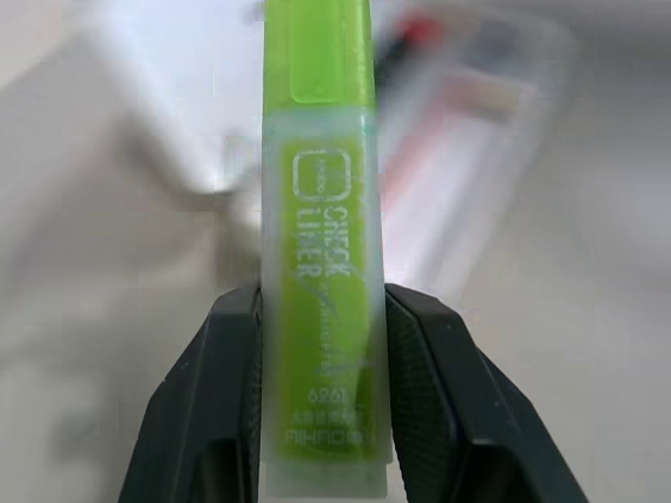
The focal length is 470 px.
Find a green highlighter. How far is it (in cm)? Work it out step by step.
Location: (326, 369)
Opposite edges: (261, 240), (379, 239)
Size in the image = sqrt((379 - 261)**2 + (240 - 239)**2) = 118 px
Actual size ~ 2.2 cm
Depth = focal length * actual size / size in the image = 470 * 2.2 / 118 = 8.8 cm
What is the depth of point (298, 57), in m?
0.095
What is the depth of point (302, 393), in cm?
8.2
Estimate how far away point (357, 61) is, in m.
0.094
